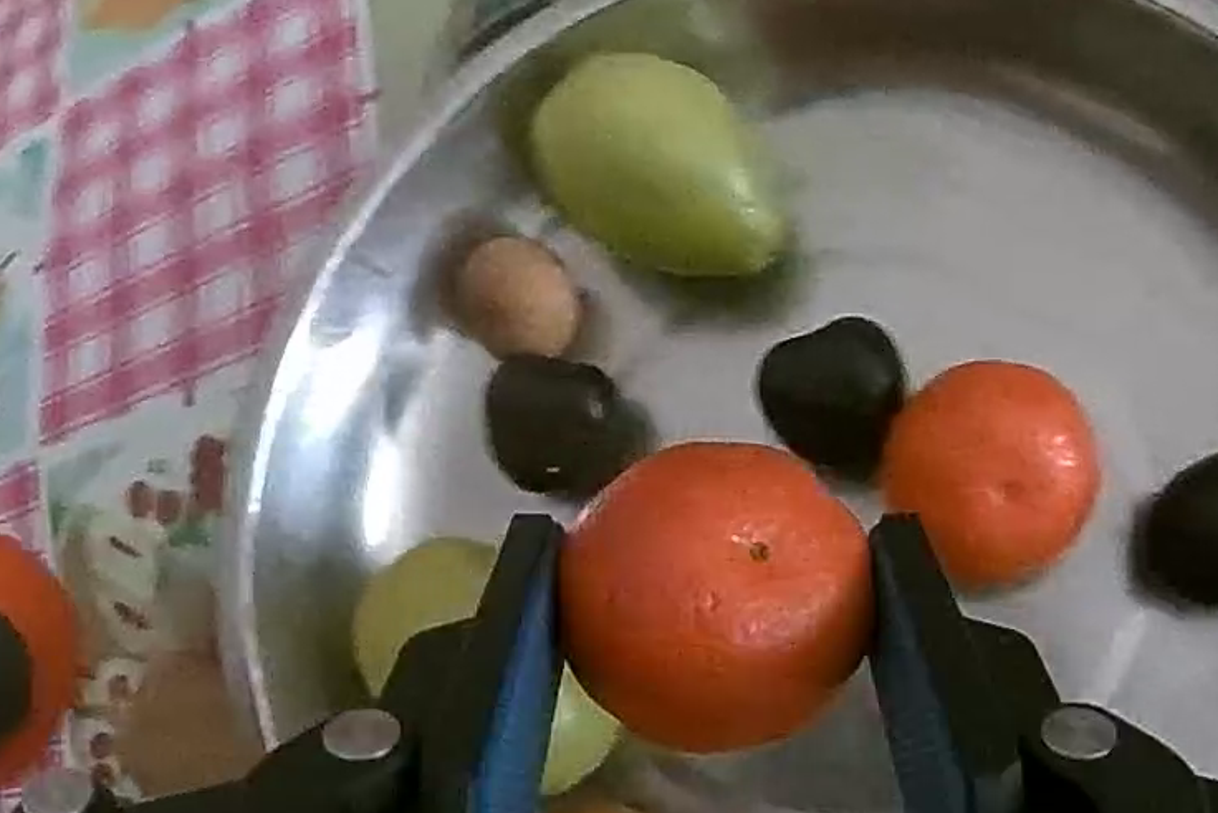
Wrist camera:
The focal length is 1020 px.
To move the metal plate at column 1036, row 151 toward the middle of the image, do I slide it right or left?
left

Which way should the metal plate at column 1036, row 151 slide to reach the nearer side edge of the photo, right or left?
right

